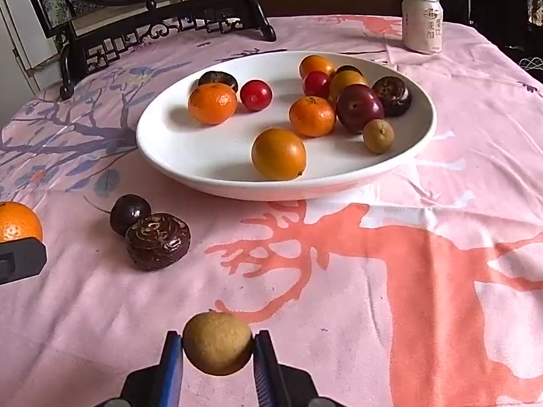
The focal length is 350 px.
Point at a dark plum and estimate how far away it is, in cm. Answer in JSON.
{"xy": [130, 213], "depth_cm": 23.0}
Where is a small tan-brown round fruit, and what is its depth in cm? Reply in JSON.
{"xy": [218, 343], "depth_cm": 11.3}
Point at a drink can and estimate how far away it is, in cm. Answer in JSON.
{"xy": [423, 22], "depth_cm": 35.1}
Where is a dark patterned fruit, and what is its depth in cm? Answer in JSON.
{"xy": [158, 242], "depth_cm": 20.6}
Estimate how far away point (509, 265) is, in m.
0.156
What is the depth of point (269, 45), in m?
0.473
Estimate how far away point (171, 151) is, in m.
0.284
